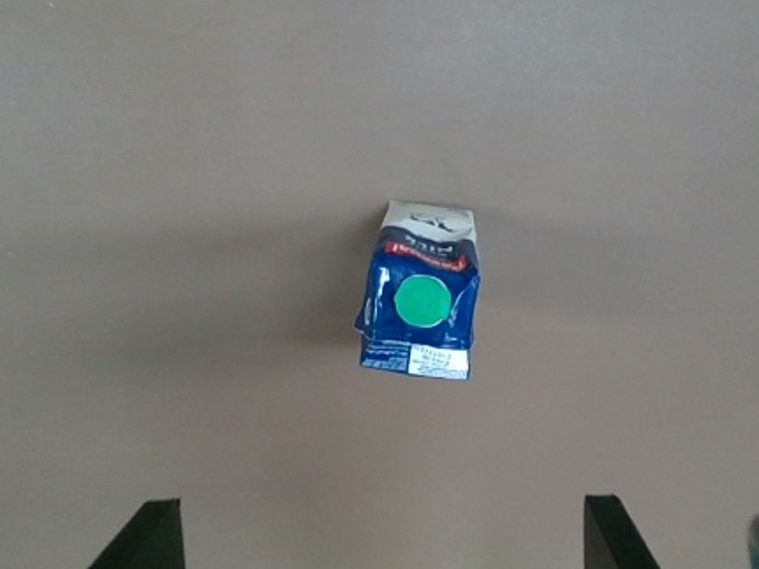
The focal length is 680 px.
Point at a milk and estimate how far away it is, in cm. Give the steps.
Pixel: (420, 291)
Edges: (367, 284), (476, 296)
Size in the image = sqrt((476 - 367)**2 + (296 - 284)**2) = 110 px
Real size ~ 6.9 cm
Depth = focal length * real size / size in the image = 680 * 6.9 / 110 = 42.7 cm
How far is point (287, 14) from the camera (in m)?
0.58
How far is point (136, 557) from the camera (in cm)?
12.5
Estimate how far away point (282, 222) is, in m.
0.61
